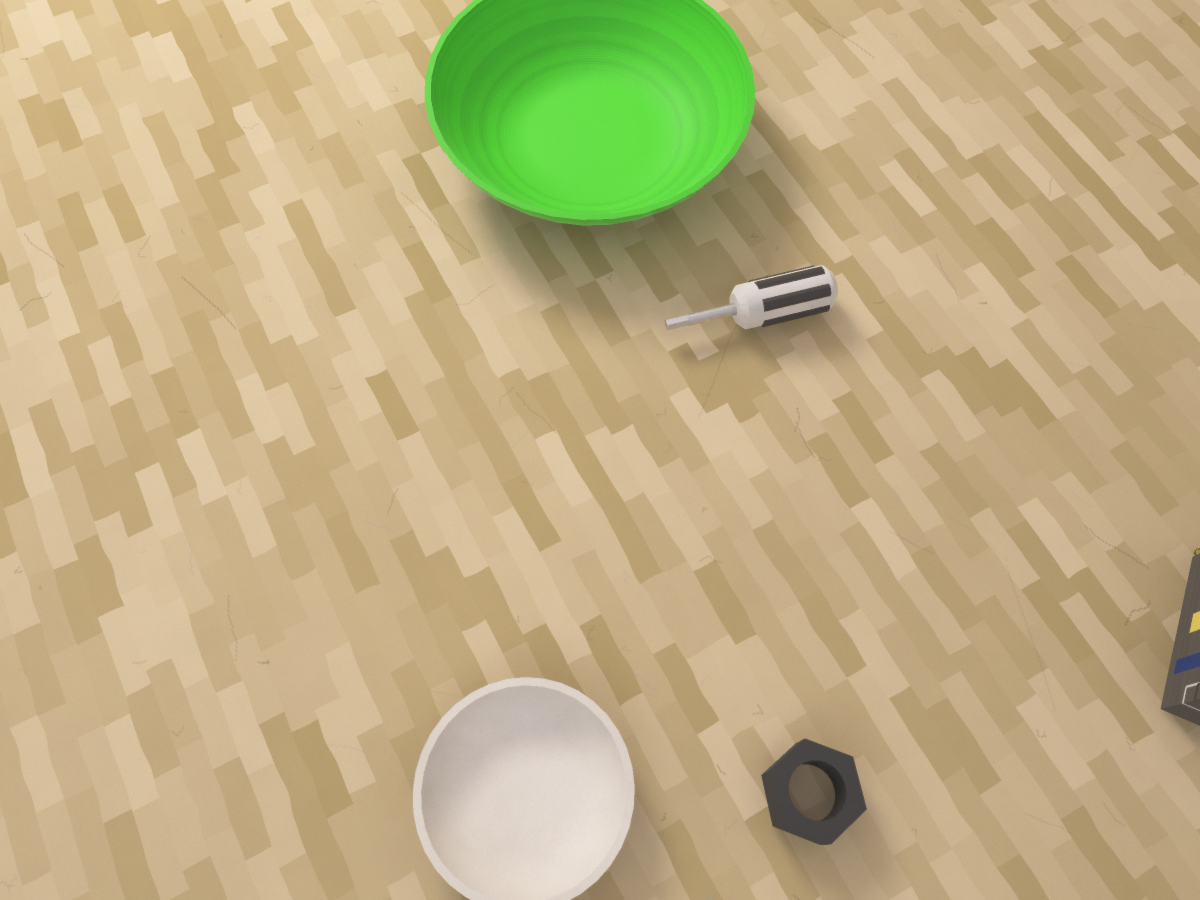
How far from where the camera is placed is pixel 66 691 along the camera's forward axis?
0.37 metres

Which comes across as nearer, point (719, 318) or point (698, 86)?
point (719, 318)

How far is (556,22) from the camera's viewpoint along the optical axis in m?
0.49

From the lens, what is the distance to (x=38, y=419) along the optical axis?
0.42 metres

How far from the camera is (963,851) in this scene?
0.35 m

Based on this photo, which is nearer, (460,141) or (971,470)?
(971,470)

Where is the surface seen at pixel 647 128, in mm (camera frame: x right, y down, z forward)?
(24, -163, 481)

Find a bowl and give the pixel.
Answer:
[589,103]

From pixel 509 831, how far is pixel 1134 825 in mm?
235

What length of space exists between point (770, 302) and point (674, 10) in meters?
0.17

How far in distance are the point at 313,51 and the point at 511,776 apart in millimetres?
384

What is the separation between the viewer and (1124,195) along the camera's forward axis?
47.4 centimetres

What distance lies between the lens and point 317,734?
367 millimetres

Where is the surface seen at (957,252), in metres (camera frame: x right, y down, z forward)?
(0.173, -0.096, 0.459)

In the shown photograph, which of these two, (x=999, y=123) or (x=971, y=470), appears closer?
(x=971, y=470)

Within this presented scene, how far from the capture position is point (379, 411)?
16.58 inches

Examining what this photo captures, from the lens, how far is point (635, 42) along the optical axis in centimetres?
49.2

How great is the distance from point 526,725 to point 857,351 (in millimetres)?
223
